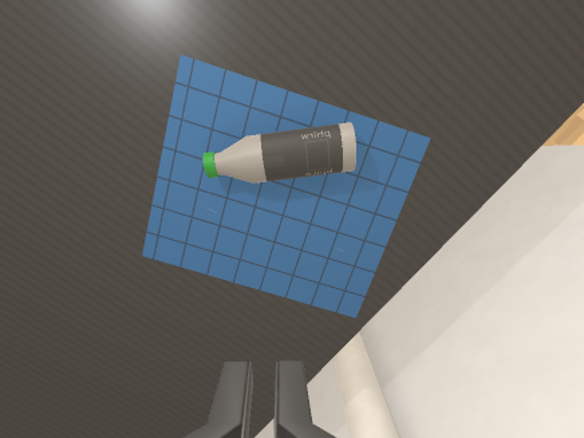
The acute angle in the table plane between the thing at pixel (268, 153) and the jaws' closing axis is 6 degrees.
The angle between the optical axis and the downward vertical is 11 degrees.
